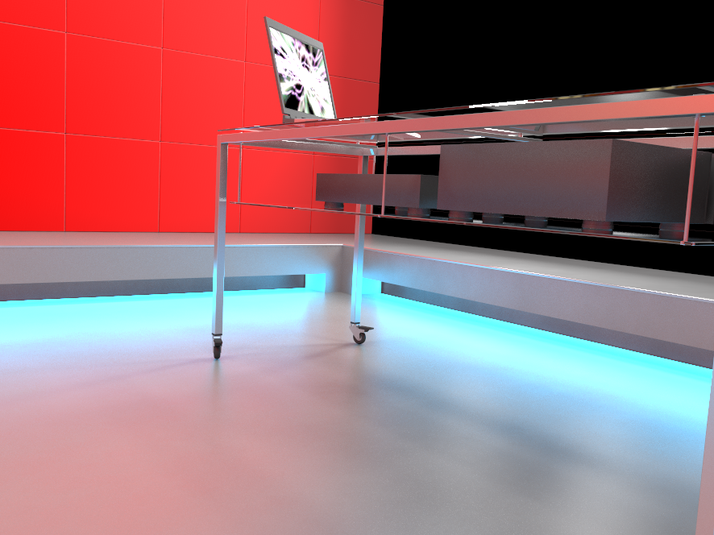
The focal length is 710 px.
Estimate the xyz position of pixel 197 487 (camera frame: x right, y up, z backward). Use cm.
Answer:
(-28, -38, -124)

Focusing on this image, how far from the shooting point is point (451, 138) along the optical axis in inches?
77.2

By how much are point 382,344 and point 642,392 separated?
34.1 inches

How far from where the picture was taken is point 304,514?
3.81 feet

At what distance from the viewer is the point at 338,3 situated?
4.49m

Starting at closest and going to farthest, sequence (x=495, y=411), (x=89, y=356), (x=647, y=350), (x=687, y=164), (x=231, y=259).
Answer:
(x=687, y=164), (x=495, y=411), (x=89, y=356), (x=647, y=350), (x=231, y=259)

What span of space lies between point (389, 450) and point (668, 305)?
1.26m

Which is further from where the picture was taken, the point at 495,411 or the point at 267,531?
the point at 495,411

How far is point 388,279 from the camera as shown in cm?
344

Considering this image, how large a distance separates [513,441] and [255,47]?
10.7ft

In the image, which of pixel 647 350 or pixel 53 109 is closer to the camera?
pixel 647 350

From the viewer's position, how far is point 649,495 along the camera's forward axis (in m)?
1.31

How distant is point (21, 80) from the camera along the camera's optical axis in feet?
11.4

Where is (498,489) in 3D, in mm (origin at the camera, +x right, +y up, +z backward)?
(257, -404, -1304)

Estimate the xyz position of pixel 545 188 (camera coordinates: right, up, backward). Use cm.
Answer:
(35, 15, -135)

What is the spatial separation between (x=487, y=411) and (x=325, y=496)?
0.67 meters

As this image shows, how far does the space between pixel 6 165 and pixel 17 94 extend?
0.35 m

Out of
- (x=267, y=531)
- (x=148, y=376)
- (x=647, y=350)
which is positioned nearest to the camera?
(x=267, y=531)

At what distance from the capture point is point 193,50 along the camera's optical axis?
3.97 m

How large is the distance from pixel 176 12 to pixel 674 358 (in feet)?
9.95

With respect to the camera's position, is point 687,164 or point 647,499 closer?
point 647,499

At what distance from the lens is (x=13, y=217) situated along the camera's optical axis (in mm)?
3517

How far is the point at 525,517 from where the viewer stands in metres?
1.19
